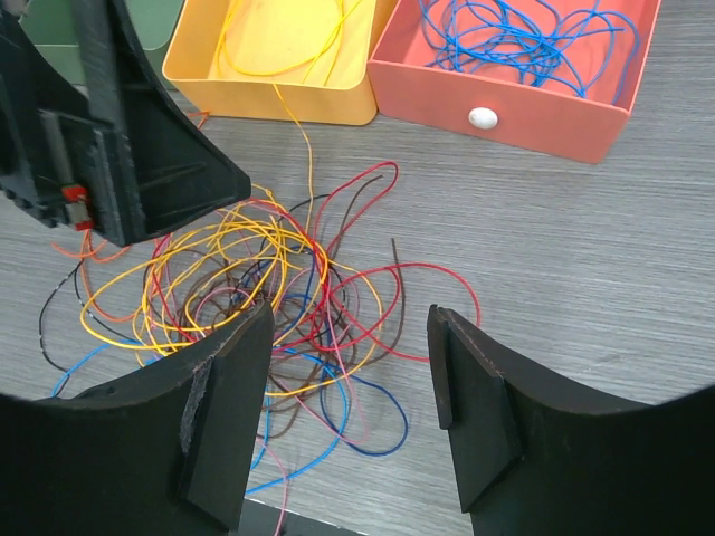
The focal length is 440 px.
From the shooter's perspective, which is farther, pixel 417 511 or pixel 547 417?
pixel 417 511

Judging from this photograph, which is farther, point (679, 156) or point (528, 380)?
point (679, 156)

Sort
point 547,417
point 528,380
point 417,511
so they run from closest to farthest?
1. point 547,417
2. point 528,380
3. point 417,511

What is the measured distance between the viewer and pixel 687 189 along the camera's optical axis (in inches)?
12.38

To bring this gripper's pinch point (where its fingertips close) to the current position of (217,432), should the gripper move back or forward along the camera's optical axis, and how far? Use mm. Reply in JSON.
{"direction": "back", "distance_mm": 56}

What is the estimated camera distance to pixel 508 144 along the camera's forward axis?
1.149ft

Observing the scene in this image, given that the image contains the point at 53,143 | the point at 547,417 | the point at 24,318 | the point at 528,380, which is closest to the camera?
the point at 547,417

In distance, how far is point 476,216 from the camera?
341 millimetres

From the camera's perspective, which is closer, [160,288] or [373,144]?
[160,288]

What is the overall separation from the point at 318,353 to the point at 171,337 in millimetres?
129

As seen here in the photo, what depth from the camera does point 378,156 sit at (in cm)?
37.3

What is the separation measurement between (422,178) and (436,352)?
23.9 centimetres

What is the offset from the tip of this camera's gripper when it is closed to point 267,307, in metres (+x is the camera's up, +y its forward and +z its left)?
(0.005, -0.006, 0.027)

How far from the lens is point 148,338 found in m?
0.37

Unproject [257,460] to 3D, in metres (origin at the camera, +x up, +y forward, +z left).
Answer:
(-0.142, 0.320, 0.075)

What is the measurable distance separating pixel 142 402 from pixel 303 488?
0.28m

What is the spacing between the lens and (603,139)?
0.30 metres

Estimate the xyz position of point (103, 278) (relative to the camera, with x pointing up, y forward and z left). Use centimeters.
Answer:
(-1.0, 39.4, 23.2)

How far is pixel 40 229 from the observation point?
0.42 meters

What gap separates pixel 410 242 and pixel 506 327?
0.10m

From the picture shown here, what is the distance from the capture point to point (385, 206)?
0.36 metres

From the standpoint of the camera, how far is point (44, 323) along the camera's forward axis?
1.290ft

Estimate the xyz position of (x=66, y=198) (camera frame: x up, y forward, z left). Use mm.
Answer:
(30, 188, 127)

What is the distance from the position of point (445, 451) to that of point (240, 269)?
21.2 cm

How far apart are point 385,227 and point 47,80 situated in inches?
9.21

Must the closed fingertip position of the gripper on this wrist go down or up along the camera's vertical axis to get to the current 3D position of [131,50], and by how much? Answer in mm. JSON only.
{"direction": "up", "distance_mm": 101}

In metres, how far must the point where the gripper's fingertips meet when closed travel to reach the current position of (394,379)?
0.18
